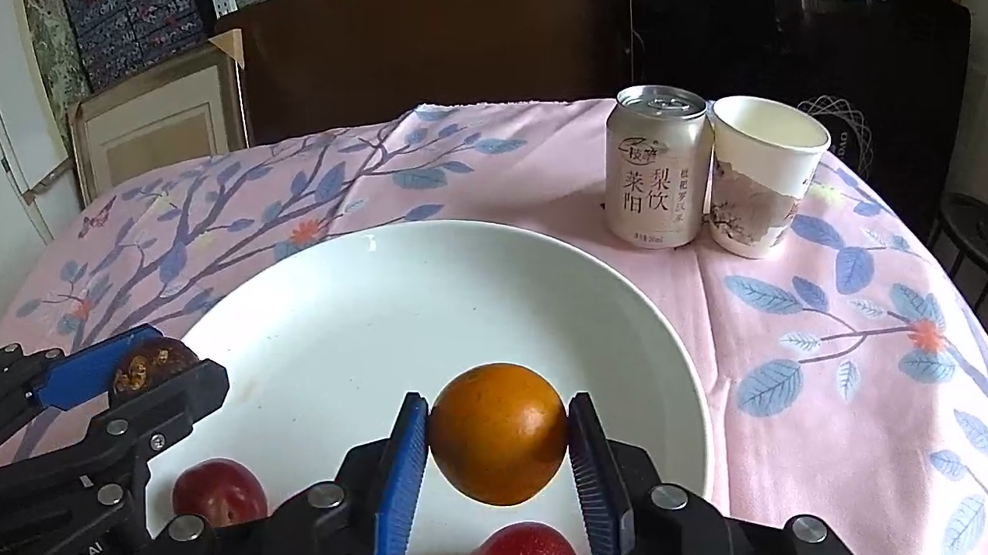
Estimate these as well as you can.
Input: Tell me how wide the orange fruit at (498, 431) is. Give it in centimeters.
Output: 3.5 cm
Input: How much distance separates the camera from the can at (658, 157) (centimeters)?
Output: 24.8 cm
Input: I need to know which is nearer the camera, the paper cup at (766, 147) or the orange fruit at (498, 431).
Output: the orange fruit
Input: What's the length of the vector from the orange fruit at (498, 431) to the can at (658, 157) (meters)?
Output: 0.195 m
